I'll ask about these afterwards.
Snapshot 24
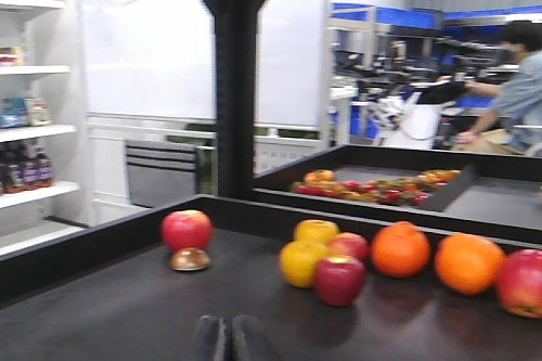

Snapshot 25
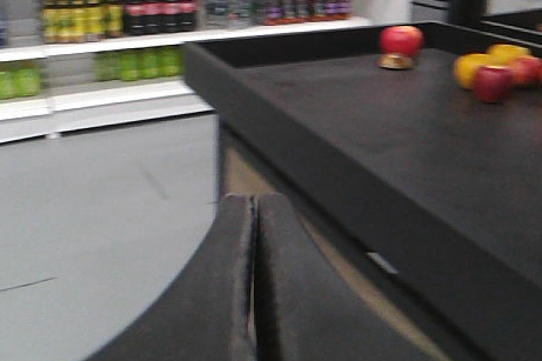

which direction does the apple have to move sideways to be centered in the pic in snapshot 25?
left
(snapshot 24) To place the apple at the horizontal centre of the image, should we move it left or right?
left
